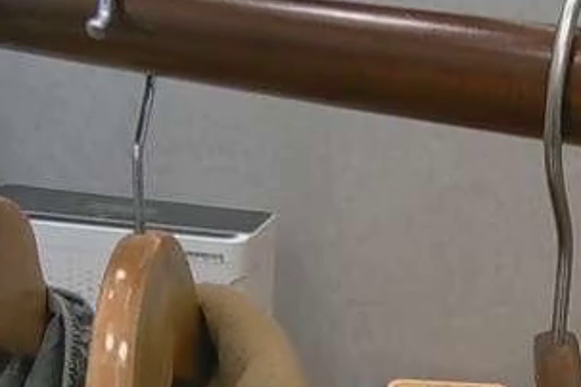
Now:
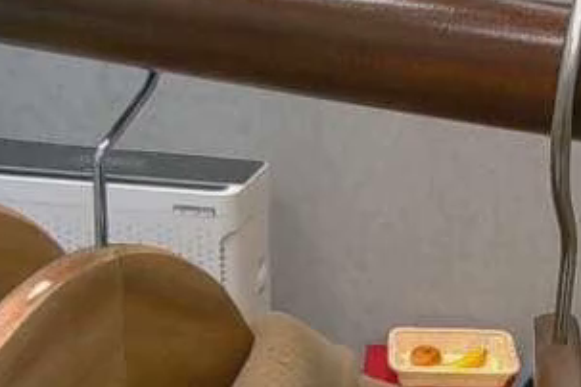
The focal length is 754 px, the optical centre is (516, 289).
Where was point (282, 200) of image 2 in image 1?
[288, 249]
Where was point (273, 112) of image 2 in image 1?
[283, 166]
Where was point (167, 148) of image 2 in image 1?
[179, 198]
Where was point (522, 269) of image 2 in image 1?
[521, 324]
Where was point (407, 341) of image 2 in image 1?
out of view
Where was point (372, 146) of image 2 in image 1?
[378, 201]
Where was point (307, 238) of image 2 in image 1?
[311, 289]
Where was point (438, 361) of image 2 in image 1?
out of view
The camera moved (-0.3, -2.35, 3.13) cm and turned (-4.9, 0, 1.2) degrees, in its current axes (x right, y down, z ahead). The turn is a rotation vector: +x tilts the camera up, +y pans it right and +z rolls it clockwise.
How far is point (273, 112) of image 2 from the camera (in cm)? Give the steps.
Match in image 1: (283, 166)
Lens distortion: small
With the camera's turn undone = (283, 166) rotated by (4.9, 0, -1.2) degrees = (276, 104)
Shift in y = 104 − 112 = -8 px, too small to triangulate
Estimated depth ≈ 163.5 cm
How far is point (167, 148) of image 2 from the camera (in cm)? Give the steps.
Match in image 1: (179, 198)
Lens distortion: small
With the camera's turn undone = (179, 198) rotated by (4.9, 0, -1.2) degrees = (172, 139)
Shift in y = 139 − 148 = -9 px, too small to triangulate
Estimated depth ≈ 164.2 cm
